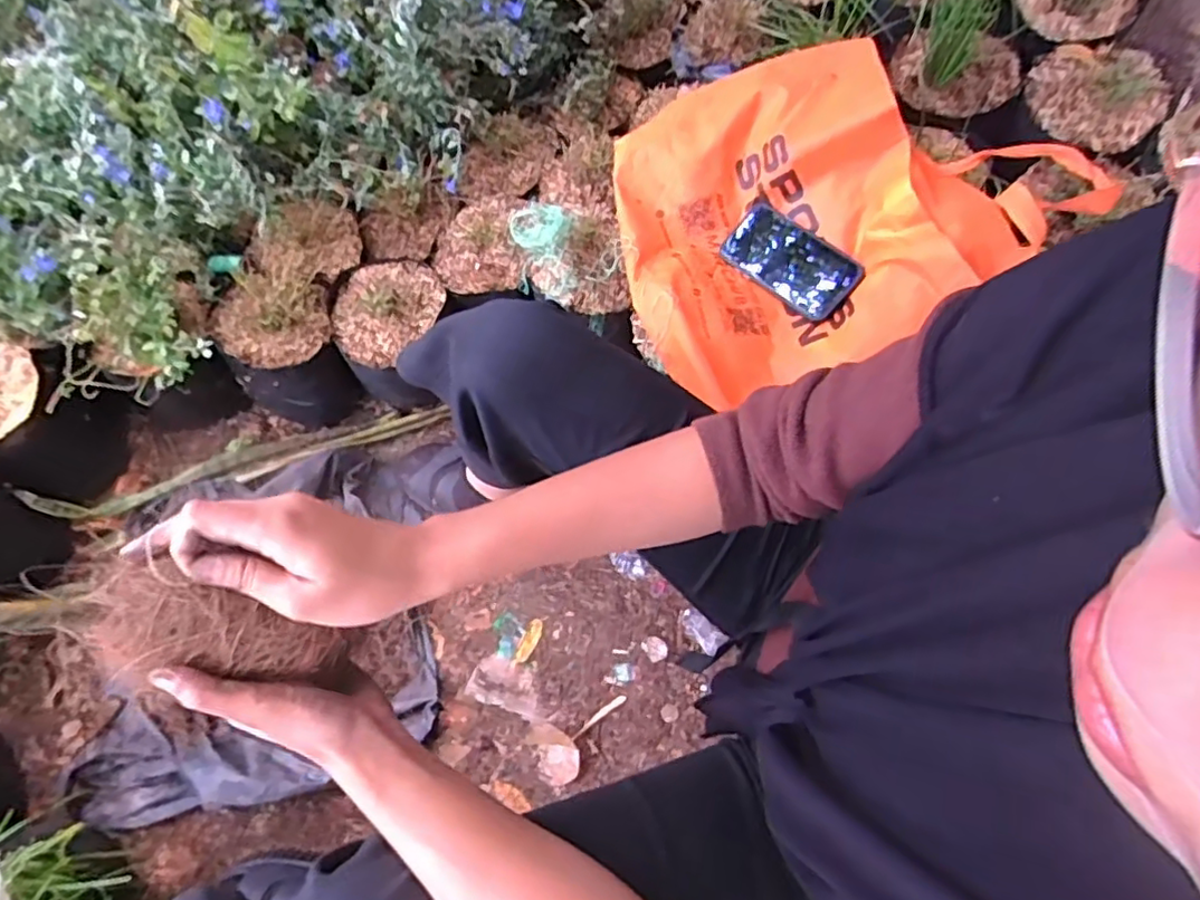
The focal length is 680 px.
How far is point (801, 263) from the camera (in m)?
0.751
